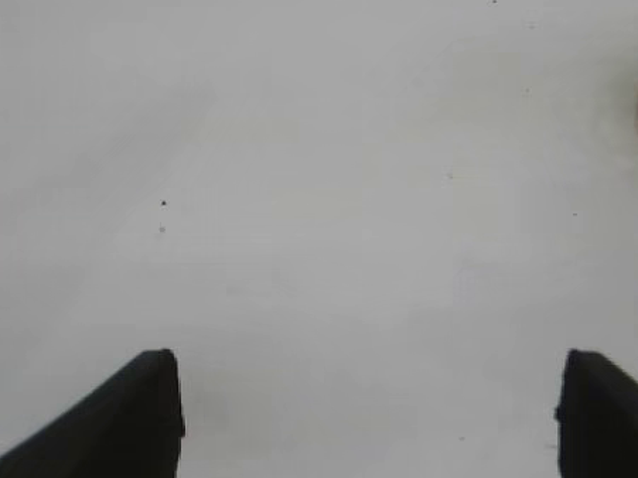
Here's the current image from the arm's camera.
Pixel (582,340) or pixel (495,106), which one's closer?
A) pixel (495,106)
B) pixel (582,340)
B) pixel (582,340)
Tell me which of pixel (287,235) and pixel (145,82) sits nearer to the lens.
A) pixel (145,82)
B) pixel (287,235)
B) pixel (287,235)
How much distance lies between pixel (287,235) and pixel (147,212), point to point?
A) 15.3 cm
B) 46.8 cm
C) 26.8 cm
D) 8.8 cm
D) 8.8 cm
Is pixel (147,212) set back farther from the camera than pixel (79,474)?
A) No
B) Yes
B) Yes
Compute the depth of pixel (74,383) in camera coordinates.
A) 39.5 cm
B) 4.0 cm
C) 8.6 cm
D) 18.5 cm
A) 39.5 cm
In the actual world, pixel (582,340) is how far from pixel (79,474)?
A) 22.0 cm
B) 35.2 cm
B) 35.2 cm
